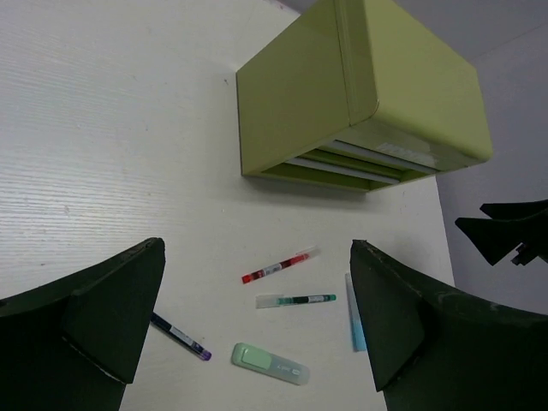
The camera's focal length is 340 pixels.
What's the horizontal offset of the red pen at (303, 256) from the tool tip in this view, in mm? 55 mm to the right
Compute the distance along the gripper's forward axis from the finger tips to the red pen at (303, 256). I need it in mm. 169 mm
